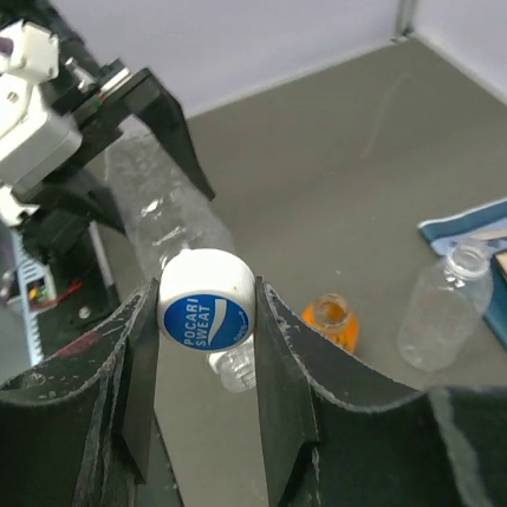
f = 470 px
direct distance the bottle at (450, 299)–the white cap at (206, 293): 0.353 m
object width the white cap at (206, 293): 0.027 m
the bottle at (450, 299) vs the white cap at (206, 293) farther: The bottle
